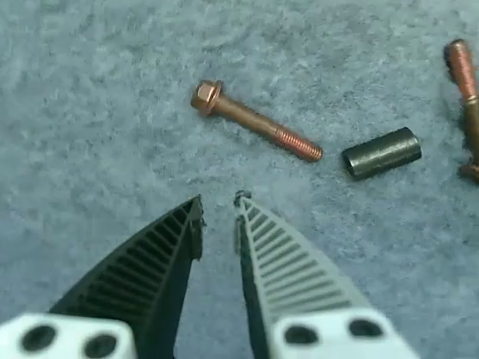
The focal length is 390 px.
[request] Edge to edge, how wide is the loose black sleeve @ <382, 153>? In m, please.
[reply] 0.017 metres
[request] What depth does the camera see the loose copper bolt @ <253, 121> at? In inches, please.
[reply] 7.9 inches
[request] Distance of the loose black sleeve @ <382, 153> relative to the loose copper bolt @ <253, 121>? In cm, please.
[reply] 6.8 centimetres
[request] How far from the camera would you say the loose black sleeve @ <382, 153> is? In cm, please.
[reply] 19.9 centimetres
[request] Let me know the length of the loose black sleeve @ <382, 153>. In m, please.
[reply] 0.037 metres
